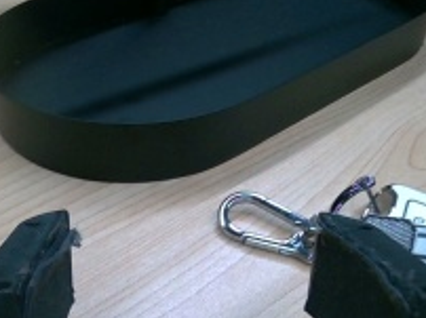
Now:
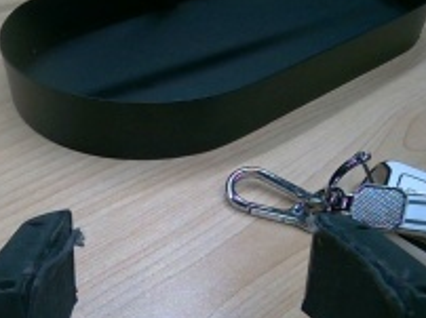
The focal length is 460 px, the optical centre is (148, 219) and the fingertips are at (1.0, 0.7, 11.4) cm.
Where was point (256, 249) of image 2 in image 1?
[251, 285]
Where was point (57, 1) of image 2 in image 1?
[42, 8]
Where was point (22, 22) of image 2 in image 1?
[2, 32]
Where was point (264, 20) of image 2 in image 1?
[260, 26]
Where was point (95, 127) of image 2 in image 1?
[79, 148]
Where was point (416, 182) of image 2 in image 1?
[425, 209]
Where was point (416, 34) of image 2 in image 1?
[420, 41]
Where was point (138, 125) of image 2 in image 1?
[123, 147]
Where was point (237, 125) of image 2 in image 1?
[230, 144]
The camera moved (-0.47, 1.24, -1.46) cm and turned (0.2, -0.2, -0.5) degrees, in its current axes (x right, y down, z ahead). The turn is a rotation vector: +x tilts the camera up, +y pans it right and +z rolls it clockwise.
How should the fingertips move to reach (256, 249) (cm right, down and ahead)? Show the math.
Match in image 1: (251, 285)
Lens distortion: small
With the camera's turn undone = (251, 285) rotated by (-0.2, 0.2, 0.5) degrees = (252, 288)
Parallax in y = 288 - 249 = 39 px
Pixels from centre = 288 - 219 = 69 px
Depth = (focal length · move down - pixels from centre · move ahead) / parallax = (460 · 1.24 - 69 · (-1.46)) / 39 = (570.4 - (-100.74)) / 39 = 671.14 / 39 = 17.2 cm
Right of the camera = (x - centre x) · depth / focal length = (256 - 148) · 17.2 / 460 = 4.0 cm
Down from the camera = (y - centre y) · depth / focal length = (249 - 219) · 17.2 / 460 = 1.1 cm
Offset = (right, down, depth) - fingertips = (4.0, 1.1, 17.2) - (1.0, 0.7, 11.4) = (3.0, 0.4, 5.8) cm
Between the fingers? no
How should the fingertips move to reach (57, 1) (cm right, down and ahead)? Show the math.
Match in image 1: (42, 8)
Lens distortion: small, but there's too little parallax to triangulate reliably
Depth by eye ≈ 28.0 cm
Right of the camera = (x - centre x) · depth / focal length = (57 - 148) · 28.0 / 460 = -5.5 cm
Down from the camera = (y - centre y) · depth / focal length = (1 - 219) · 28.0 / 460 = -13.3 cm
Offset = (right, down, depth) - fingertips = (-5.5, -13.3, 28.0) - (1.0, 0.7, 11.4) = (-6.5, -14.0, 16.6) cm
Between the fingers? no
